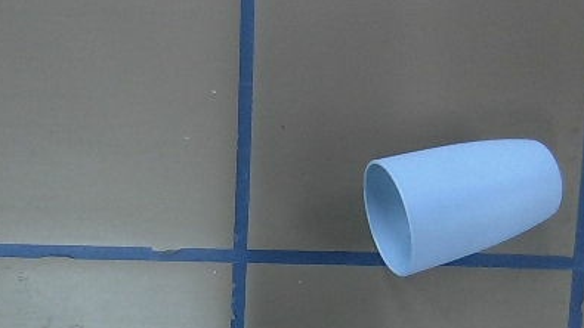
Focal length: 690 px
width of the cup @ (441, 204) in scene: 6.9 centimeters.
